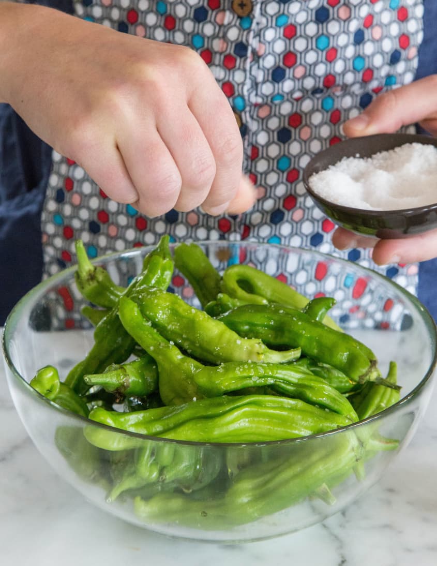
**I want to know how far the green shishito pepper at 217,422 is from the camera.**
17 inches

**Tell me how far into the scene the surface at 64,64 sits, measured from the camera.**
20 inches

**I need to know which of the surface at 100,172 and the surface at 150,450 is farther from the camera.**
the surface at 100,172

